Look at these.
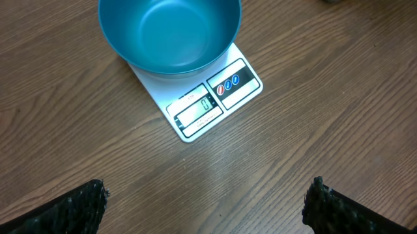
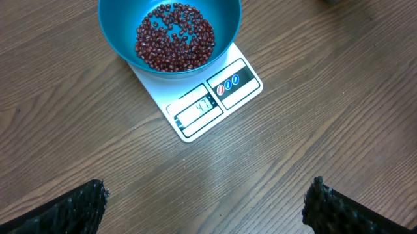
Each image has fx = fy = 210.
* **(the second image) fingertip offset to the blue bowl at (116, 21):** 0.118 metres left / 0.064 metres up / 0.221 metres forward
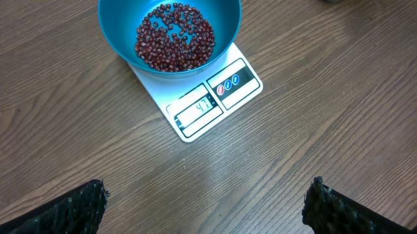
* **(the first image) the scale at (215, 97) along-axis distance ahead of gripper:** 0.228 metres
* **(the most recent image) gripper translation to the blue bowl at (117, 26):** 0.117 metres left / 0.059 metres up / 0.221 metres forward
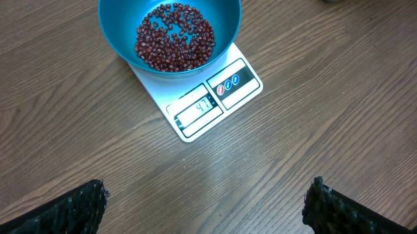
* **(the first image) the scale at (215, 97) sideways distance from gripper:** 0.009 metres right
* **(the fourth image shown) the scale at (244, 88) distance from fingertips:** 0.250 metres
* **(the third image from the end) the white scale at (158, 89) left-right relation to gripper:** Left
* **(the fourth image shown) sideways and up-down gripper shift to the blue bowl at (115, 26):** 0.117 metres left / 0.059 metres up
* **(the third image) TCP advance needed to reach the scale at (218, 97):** 0.228 metres
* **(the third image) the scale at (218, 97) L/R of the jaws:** Right
